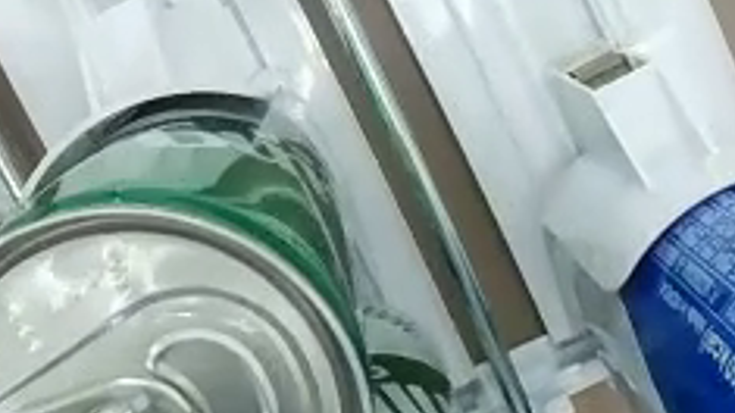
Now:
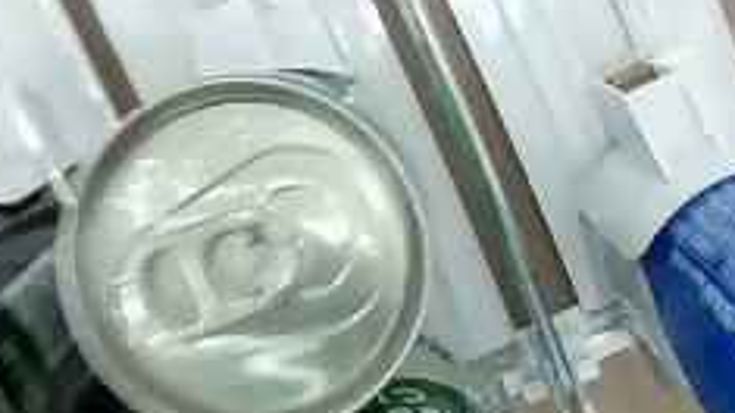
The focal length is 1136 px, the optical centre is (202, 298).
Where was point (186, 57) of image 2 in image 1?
[77, 70]
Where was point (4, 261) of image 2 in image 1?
out of view
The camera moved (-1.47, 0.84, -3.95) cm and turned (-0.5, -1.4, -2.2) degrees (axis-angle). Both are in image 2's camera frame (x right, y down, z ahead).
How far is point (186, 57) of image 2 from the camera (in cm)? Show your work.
Match in image 1: (77, 70)
Lens distortion: small
With the camera's turn undone = (77, 70) rotated by (0.5, 1.4, 2.2) degrees = (114, 56)
Disparity in x = 114 - 186 = -72 px
Pixels from centre = 114 - 202 = -88 px
Depth = (focal length * move right - pixels from centre * move ahead) / disparity = (1136 * (-1.47) - (-88) * (-3.95)) / (-72) = (-1669.92 - 347.6) / (-72) = -2017.52 / (-72) = 28.0 cm
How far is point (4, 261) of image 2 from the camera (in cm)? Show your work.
Match in image 1: out of view, so can't triangulate
Depth ≈ 20.3 cm
